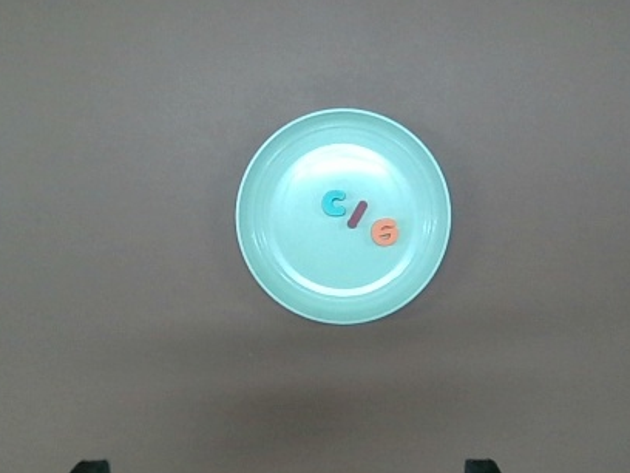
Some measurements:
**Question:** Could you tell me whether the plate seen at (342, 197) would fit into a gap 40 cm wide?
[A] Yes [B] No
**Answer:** A

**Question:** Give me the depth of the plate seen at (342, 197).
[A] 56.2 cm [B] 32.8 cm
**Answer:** A

